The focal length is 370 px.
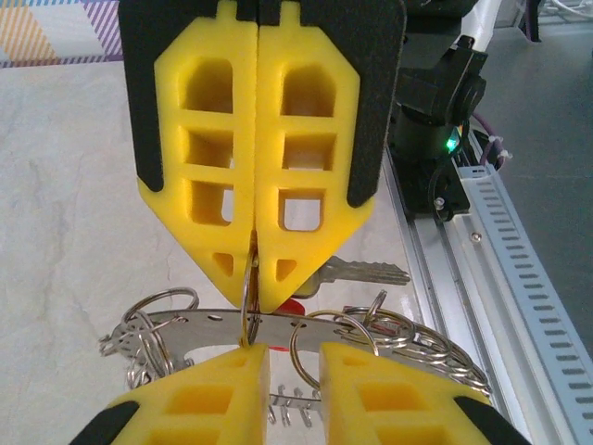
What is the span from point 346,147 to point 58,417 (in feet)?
1.137

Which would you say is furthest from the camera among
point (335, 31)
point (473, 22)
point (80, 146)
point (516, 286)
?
point (80, 146)

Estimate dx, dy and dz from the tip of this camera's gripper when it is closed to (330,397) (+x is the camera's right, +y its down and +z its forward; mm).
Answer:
(7, -1, -22)

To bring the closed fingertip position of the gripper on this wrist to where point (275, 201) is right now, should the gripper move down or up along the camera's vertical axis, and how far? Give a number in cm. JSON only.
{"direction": "up", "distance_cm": 4.0}

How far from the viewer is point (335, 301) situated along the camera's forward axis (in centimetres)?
34.3

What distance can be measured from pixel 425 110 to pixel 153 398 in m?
0.355

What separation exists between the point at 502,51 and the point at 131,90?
67.0cm

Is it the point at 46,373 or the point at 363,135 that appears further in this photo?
the point at 46,373

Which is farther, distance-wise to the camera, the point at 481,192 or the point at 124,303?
the point at 481,192

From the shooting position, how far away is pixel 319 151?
0.078 m

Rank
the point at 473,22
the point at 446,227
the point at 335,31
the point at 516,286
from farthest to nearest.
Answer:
the point at 446,227
the point at 516,286
the point at 473,22
the point at 335,31

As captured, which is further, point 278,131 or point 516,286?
point 516,286

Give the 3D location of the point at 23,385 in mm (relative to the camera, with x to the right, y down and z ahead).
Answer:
(-231, 139, 311)

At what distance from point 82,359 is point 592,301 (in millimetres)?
466

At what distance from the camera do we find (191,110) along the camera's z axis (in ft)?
0.231

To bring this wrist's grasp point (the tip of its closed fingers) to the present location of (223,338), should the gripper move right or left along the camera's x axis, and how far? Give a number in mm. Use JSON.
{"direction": "left", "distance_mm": 20}

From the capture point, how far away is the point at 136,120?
0.236 ft

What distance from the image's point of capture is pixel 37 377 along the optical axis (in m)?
0.314

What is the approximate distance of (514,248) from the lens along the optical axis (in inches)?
14.47

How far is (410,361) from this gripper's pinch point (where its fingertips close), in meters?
0.034

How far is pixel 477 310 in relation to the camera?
0.332 metres

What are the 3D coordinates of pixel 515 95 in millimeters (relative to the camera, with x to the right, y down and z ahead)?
(317, -181, 508)

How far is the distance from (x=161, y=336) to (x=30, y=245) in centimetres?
38.5

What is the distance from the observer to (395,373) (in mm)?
72

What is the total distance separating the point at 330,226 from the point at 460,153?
433 millimetres

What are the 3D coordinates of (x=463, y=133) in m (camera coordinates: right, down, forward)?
(0.187, -0.097, 0.391)

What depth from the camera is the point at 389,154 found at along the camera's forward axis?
44.1 centimetres
